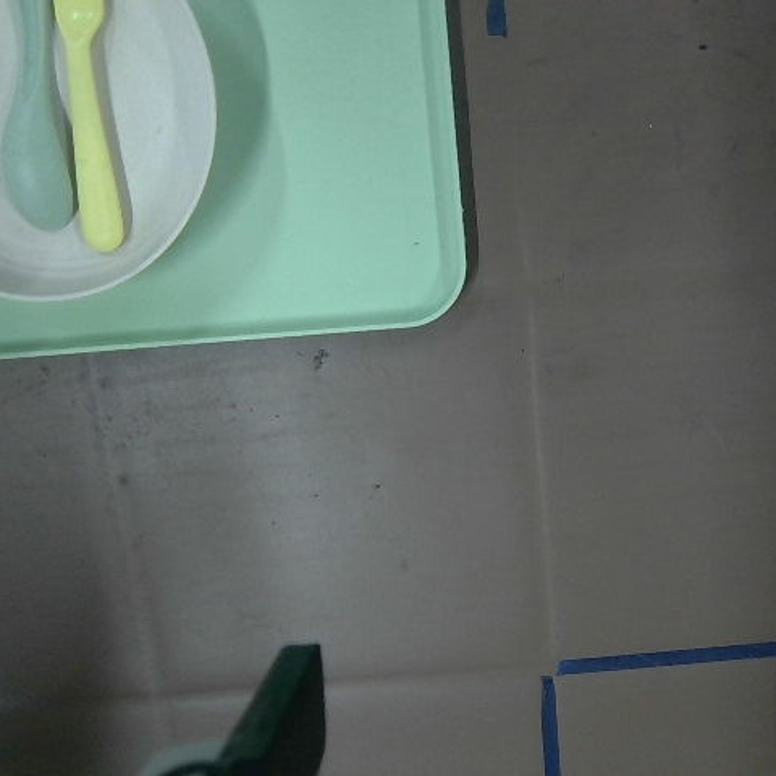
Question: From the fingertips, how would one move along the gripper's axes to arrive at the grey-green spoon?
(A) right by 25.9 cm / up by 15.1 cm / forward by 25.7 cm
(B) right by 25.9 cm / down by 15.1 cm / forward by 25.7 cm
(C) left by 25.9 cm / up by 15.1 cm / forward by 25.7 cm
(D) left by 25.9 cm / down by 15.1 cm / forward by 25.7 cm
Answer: (C)

